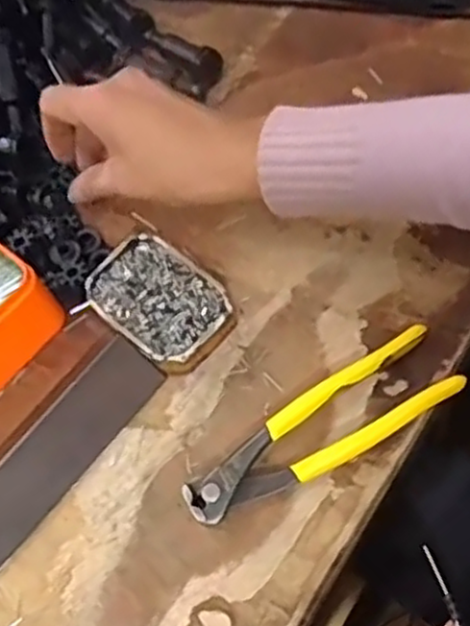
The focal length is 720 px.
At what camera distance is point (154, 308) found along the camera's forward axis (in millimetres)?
452

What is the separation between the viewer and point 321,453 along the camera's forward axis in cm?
39.0

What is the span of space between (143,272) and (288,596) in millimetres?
216

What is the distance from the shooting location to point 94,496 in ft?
1.355

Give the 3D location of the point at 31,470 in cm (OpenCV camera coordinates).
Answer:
(-11.6, 9.4, 42.5)

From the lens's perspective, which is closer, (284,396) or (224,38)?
(284,396)

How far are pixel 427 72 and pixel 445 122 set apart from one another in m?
0.162

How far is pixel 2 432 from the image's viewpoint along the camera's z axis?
0.446 m

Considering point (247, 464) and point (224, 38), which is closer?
point (247, 464)

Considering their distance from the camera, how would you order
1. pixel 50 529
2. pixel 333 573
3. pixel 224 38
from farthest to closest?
1. pixel 224 38
2. pixel 50 529
3. pixel 333 573

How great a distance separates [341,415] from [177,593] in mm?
135

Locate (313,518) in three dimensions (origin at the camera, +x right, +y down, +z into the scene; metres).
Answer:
(0.043, 0.114, 0.379)

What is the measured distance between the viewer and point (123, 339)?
43.4 cm

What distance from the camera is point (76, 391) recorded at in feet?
1.416

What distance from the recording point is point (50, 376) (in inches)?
17.95

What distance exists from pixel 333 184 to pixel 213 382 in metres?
0.133

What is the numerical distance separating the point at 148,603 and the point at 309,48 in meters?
0.396

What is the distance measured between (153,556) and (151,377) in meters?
0.106

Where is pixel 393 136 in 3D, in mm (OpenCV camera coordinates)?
(82, -87, 378)

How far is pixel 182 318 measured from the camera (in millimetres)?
447

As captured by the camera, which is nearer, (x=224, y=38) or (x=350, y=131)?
(x=350, y=131)

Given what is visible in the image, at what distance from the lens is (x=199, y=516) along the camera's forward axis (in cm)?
38.3

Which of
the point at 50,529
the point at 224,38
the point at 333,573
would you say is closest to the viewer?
the point at 333,573
